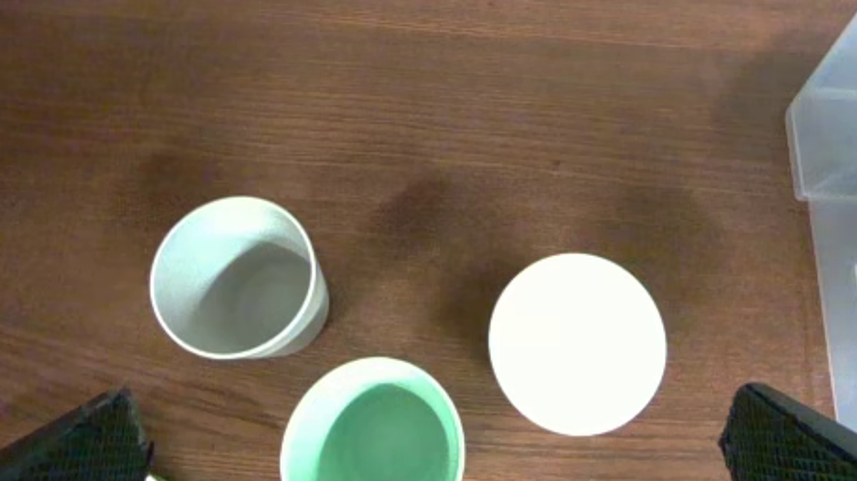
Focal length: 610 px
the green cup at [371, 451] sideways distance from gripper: Left 4cm.
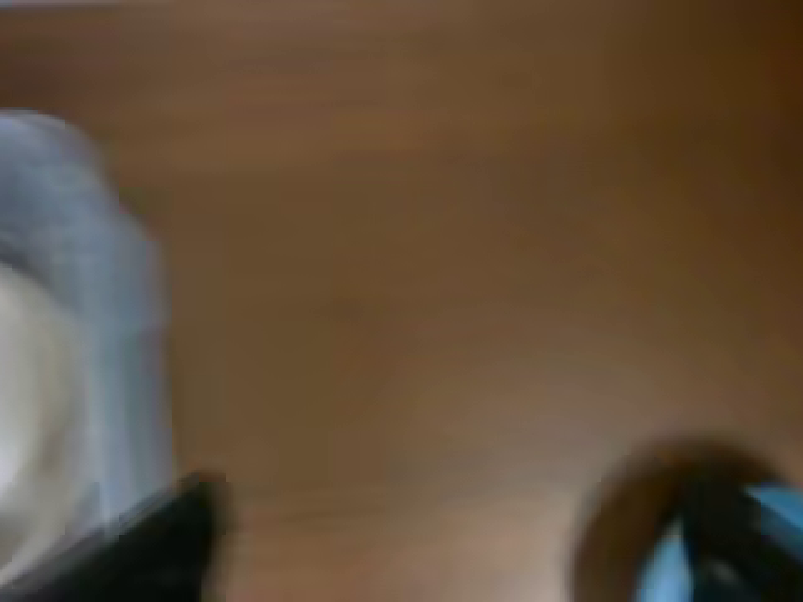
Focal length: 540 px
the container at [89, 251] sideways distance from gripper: Left 24cm.
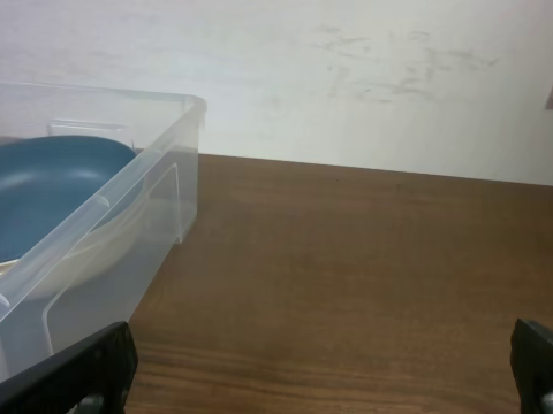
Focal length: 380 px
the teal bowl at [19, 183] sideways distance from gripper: Left 32cm.
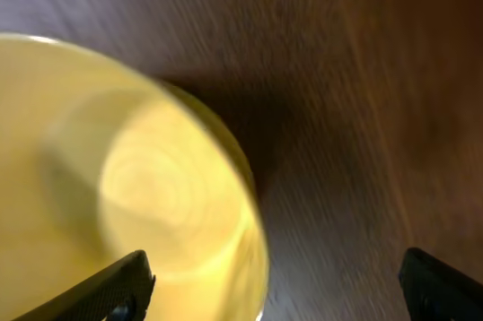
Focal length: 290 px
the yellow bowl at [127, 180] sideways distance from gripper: Left 7cm.
